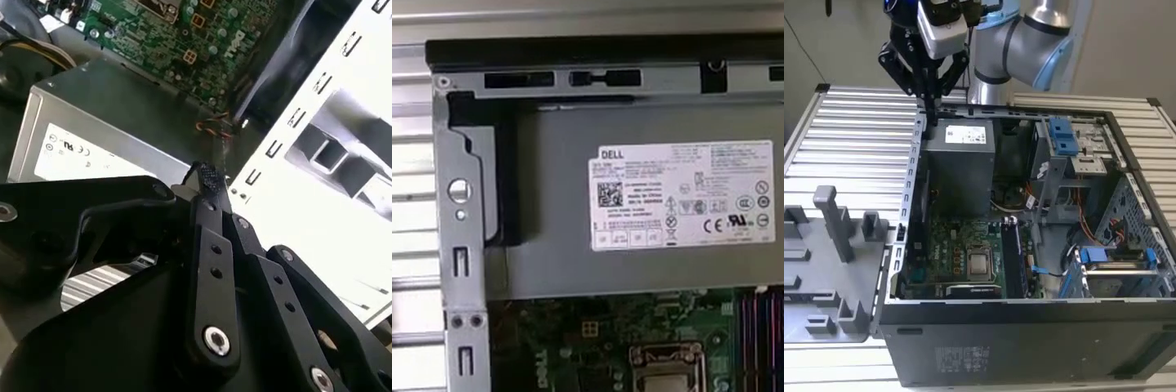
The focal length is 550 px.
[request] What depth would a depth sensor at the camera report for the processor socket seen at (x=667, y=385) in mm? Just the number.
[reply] 368
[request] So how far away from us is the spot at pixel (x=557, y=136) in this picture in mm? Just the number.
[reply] 223
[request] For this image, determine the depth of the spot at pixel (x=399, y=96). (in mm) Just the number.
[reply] 364
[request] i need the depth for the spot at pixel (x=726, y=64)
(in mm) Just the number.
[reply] 224
